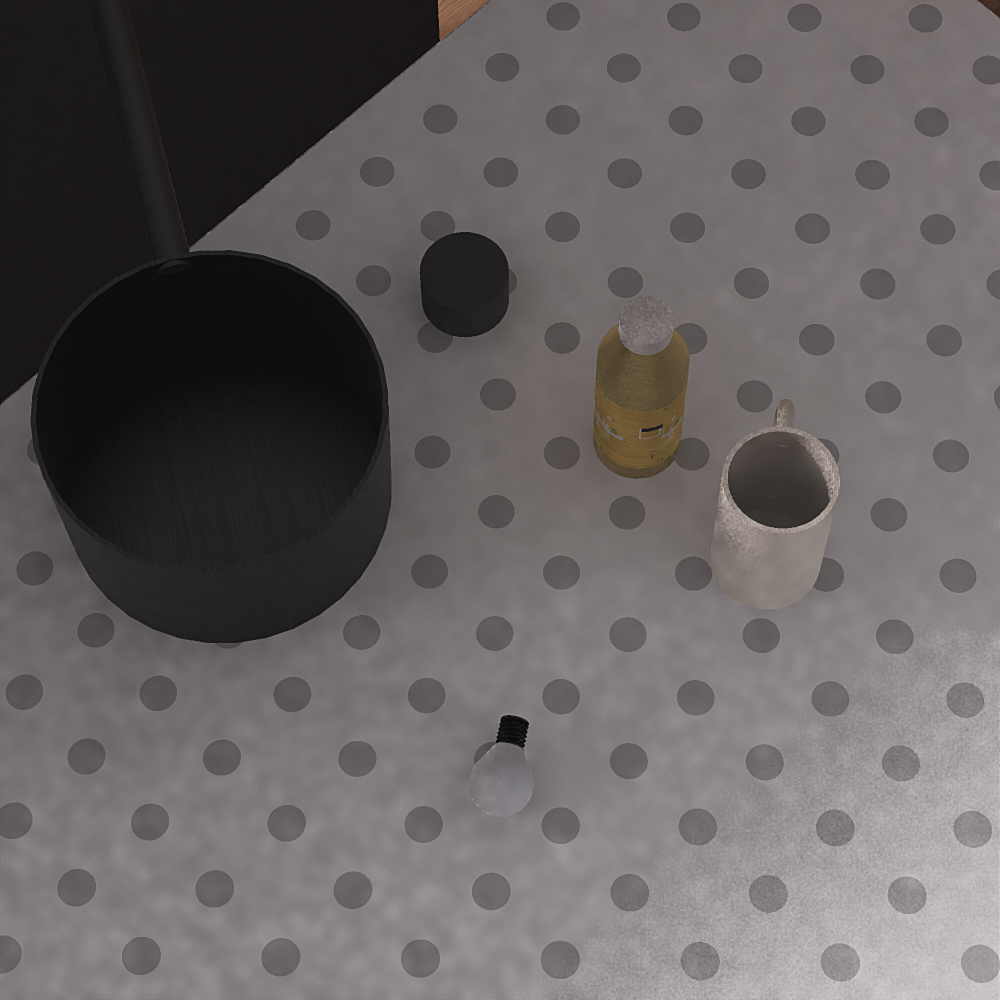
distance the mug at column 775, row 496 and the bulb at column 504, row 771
0.23 metres.
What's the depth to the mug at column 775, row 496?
1.67 metres.
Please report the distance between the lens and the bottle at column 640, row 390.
1.60 metres.
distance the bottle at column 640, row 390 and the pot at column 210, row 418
0.28 metres.
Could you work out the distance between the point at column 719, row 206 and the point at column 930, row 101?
0.16 metres.
